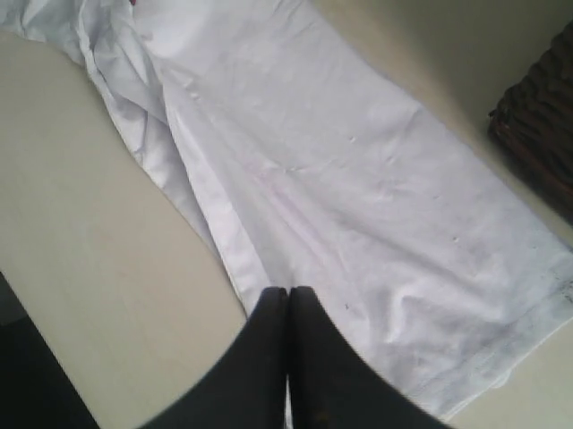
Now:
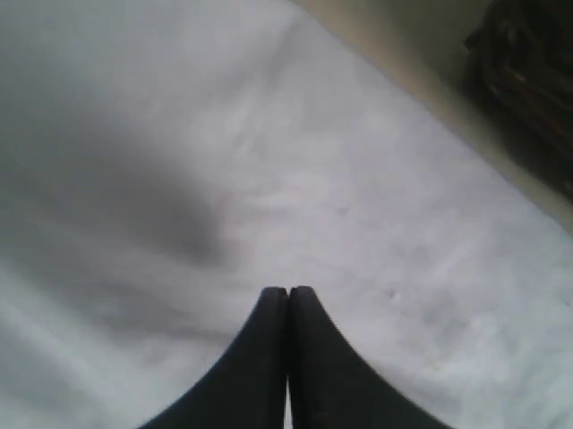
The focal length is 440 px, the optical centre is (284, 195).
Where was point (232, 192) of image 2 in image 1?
[382, 164]
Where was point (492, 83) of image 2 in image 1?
[501, 130]
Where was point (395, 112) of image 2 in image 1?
[459, 142]
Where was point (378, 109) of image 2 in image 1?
[452, 139]
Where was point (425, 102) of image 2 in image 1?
[474, 140]
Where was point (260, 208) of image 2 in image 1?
[394, 172]
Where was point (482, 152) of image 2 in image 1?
[498, 164]
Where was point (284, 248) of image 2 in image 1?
[402, 190]
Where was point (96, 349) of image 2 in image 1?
[316, 217]
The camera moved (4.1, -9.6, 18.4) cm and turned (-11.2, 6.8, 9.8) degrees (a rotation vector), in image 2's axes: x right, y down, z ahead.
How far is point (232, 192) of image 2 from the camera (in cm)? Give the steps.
In image 1: (382, 164)
Lens distortion: small
Corrected for the turn = (382, 164) rotated by (11.2, -6.8, -9.8) degrees = (317, 65)
Parallax in y = 65 - 192 = -127 px
Pixels from centre = 65 - 195 = -130 px
Depth = (focal length · move down - pixels from centre · move ahead) / parallax = (440 · (-9.6) - (-130) · 18.4) / (-127) = (-4224 - (-2392)) / (-127) = -1832 / (-127) = 14.4 cm
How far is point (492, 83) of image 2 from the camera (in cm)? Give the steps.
In image 1: (501, 130)
Lens distortion: small
Corrected for the turn = (501, 130) rotated by (11.2, -6.8, -9.8) degrees = (428, 11)
Parallax in y = 11 - 83 = -72 px
Pixels from centre = 11 - 195 = -184 px
Depth = (focal length · move down - pixels from centre · move ahead) / parallax = (440 · (-9.6) - (-184) · 18.4) / (-72) = (-4224 - (-3385.6)) / (-72) = -838.4 / (-72) = 11.6 cm
